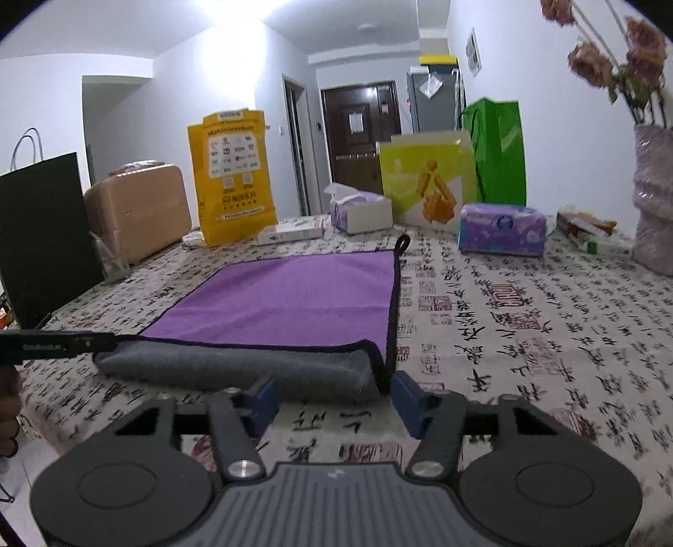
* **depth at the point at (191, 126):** 59.7 cm
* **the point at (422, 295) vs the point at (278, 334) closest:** The point at (278, 334)
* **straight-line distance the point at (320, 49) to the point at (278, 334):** 495.5 cm
